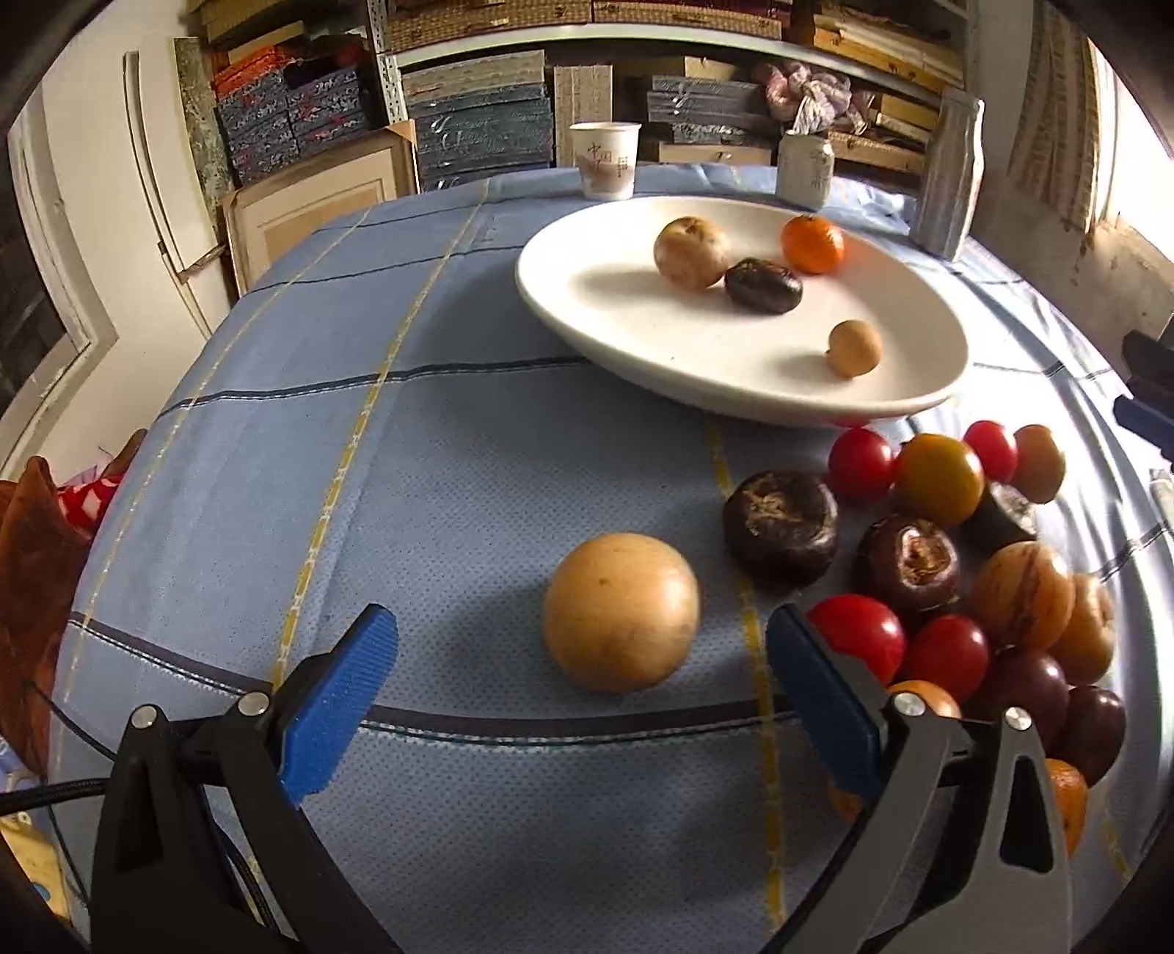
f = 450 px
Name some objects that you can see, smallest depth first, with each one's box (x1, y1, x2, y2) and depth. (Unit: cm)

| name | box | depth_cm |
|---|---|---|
| red cherry tomato | [807, 594, 905, 685] | 9.5 |
| round tan fruit | [542, 534, 700, 693] | 10.3 |
| dark brown fruit | [852, 514, 960, 626] | 11.2 |
| dark brown fruit | [722, 470, 838, 589] | 12.4 |
| red cherry tomato | [828, 428, 895, 503] | 13.7 |
| dark brown fruit | [725, 258, 803, 313] | 21.2 |
| round tan fruit | [653, 216, 731, 292] | 21.7 |
| small orange fruit | [781, 215, 845, 274] | 24.0 |
| white plate | [516, 197, 969, 424] | 25.0 |
| white can | [776, 132, 834, 211] | 35.1 |
| white paper cup | [570, 122, 641, 200] | 35.7 |

